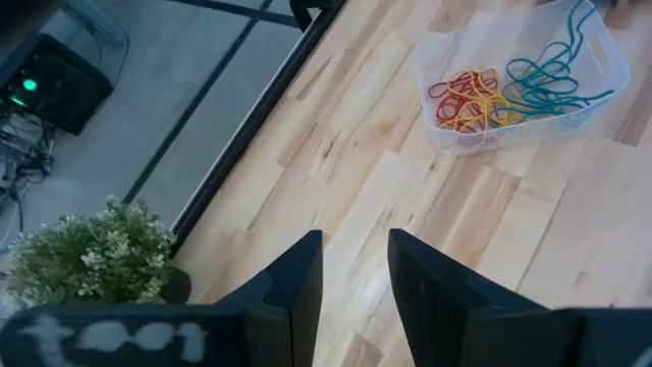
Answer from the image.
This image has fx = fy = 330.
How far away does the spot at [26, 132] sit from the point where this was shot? 99 inches
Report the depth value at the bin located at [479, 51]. 19 inches
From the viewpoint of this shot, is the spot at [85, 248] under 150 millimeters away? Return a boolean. false
